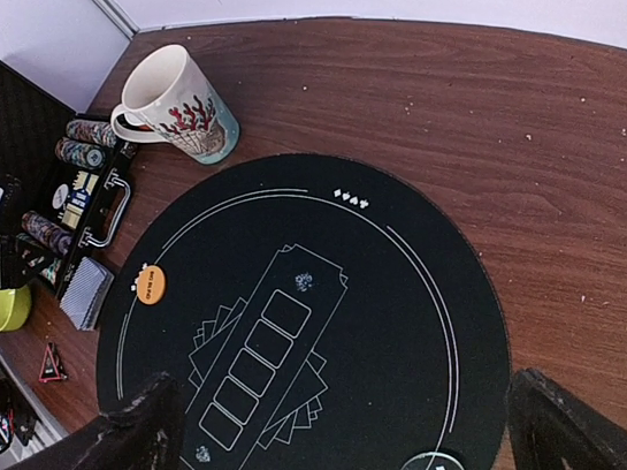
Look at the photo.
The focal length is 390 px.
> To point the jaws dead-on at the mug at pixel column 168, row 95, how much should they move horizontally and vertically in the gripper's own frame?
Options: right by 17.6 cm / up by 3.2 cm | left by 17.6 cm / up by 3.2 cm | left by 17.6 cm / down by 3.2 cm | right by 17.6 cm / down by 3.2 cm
left by 17.6 cm / up by 3.2 cm
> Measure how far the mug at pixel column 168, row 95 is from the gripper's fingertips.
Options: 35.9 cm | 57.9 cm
35.9 cm
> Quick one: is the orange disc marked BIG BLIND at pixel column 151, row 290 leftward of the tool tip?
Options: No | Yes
Yes
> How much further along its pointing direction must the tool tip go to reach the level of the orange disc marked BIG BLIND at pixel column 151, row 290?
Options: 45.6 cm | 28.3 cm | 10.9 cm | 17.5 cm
28.3 cm
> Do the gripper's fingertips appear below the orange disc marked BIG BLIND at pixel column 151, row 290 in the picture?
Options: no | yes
yes
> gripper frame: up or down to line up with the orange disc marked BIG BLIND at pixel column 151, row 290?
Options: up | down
down
